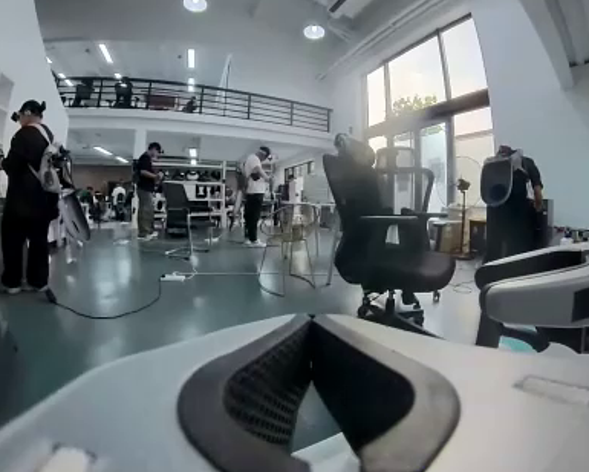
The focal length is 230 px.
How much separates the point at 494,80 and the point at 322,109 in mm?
4594

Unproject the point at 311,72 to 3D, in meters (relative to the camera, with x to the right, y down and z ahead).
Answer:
(0.455, -4.704, 5.699)

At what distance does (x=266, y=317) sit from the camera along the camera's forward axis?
5.063 ft

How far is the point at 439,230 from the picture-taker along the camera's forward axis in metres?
1.56

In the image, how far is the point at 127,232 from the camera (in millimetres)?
4391

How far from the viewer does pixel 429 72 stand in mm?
3654

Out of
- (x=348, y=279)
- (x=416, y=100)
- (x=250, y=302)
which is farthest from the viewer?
(x=416, y=100)

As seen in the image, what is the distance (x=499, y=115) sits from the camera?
248.8 centimetres

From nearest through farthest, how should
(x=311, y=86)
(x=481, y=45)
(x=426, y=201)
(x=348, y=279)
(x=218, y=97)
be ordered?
1. (x=348, y=279)
2. (x=426, y=201)
3. (x=481, y=45)
4. (x=218, y=97)
5. (x=311, y=86)

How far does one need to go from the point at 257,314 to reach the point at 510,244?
2384mm

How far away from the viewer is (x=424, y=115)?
3949mm

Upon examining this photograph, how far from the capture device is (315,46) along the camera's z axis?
5.27m

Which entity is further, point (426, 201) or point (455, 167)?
point (455, 167)

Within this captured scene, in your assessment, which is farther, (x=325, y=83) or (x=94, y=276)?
(x=325, y=83)

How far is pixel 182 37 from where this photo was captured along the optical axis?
14.016ft

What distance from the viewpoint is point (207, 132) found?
491.6 cm

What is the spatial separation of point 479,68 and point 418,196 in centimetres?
277.5

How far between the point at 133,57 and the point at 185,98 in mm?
2453

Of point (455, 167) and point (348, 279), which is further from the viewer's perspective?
point (455, 167)

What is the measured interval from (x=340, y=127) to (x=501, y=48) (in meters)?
4.40

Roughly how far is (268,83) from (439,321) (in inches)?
256.37

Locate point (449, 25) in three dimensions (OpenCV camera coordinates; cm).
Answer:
(310.0, -412.9, 292.2)

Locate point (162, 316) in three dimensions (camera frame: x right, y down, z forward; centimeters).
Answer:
(-88.6, 56.0, 145.2)
